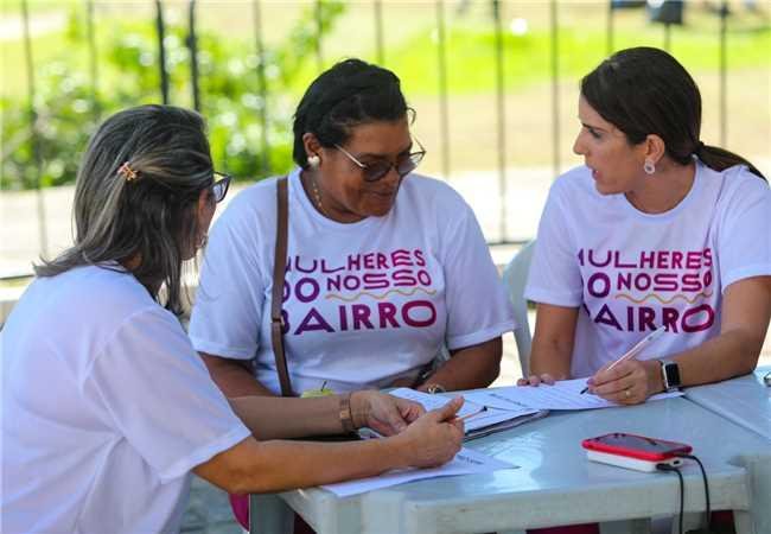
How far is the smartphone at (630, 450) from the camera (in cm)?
213.7
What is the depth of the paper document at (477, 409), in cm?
248.4
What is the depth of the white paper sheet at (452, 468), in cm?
215.2
